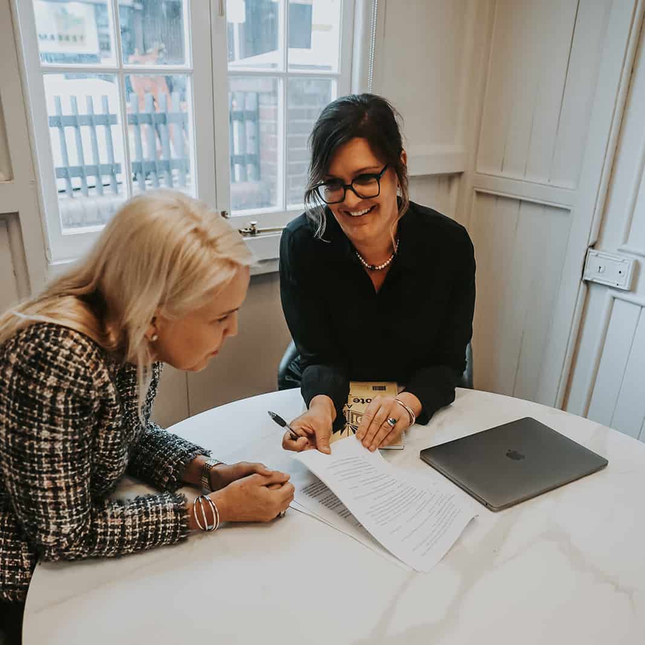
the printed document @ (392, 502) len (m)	0.27
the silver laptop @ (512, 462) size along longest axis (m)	0.31
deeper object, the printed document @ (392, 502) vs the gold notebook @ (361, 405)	gold notebook
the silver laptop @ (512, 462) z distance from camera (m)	1.59
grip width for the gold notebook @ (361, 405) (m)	0.12
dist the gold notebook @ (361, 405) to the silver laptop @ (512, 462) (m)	0.31
